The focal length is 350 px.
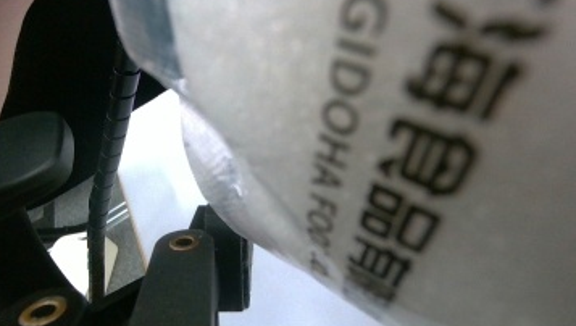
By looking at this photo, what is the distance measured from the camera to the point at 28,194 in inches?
8.11

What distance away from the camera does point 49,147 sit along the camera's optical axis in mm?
222

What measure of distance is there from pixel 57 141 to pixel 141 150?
0.343 feet

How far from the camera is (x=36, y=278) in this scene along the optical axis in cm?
28.5

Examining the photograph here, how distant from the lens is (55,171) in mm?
213

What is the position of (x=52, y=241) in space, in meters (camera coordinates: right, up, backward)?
(-0.799, -0.266, -1.141)

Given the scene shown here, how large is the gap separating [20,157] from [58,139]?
0.025 m

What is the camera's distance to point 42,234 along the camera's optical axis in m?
1.184

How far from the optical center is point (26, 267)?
27.3 centimetres

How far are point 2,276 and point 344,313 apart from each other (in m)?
0.267

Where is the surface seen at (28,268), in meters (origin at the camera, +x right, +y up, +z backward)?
(-0.213, -0.087, -0.274)

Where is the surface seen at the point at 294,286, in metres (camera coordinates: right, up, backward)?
(0.004, -0.074, -0.210)

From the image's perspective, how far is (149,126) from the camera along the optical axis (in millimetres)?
349

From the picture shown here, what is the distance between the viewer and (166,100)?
0.366 meters

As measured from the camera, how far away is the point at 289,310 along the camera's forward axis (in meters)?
0.202
